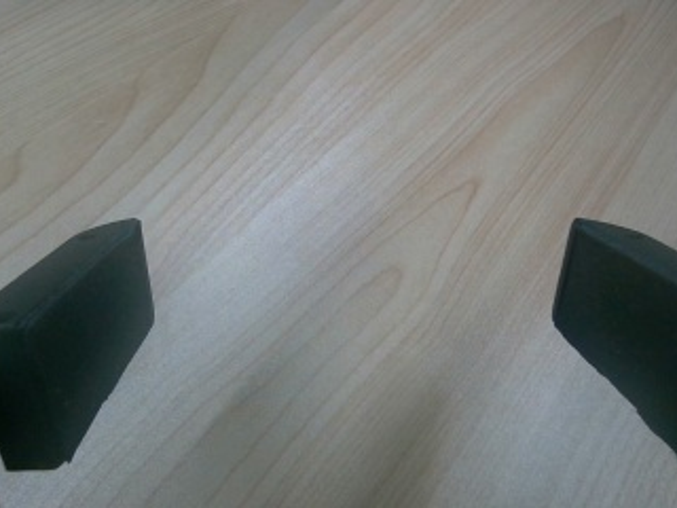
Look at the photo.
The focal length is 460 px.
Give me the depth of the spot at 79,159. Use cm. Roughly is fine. The spot at 79,159 sits 16 cm from the camera.
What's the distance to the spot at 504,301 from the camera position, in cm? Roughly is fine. Seen from the camera, the spot at 504,301 lies at a depth of 15 cm.
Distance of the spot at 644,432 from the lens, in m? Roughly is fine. In this image, the depth of the spot at 644,432 is roughly 0.13 m.
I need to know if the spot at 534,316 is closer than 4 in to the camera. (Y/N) N
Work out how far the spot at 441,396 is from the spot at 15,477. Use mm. In the real scene, the spot at 441,396 and the spot at 15,477 are separated by 110 mm, point to point.
